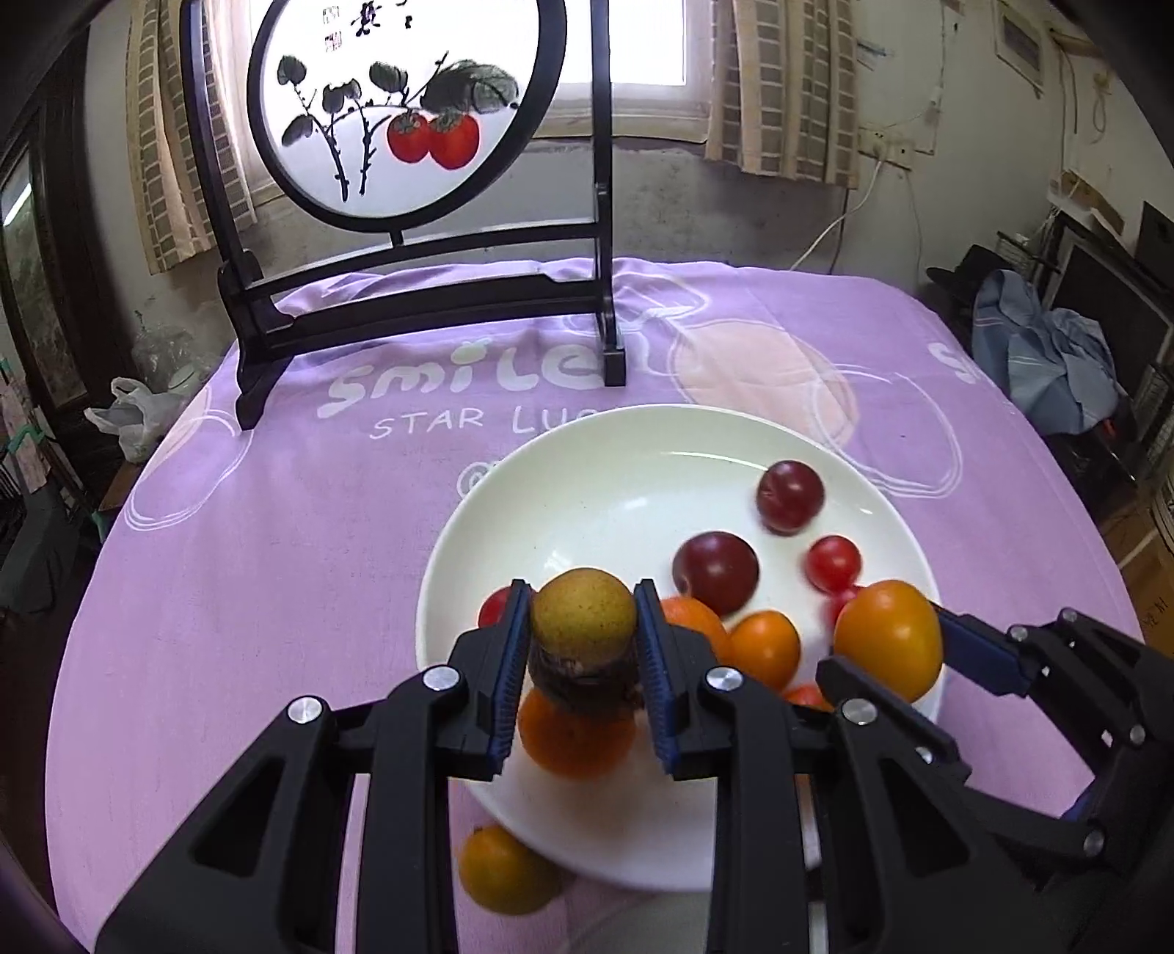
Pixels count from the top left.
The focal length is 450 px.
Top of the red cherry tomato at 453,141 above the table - 7.7 inches.
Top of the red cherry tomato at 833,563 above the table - 1.0 inches.
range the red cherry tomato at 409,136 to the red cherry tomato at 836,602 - 15.9 inches.
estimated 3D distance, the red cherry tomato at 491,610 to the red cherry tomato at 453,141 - 11.9 inches.
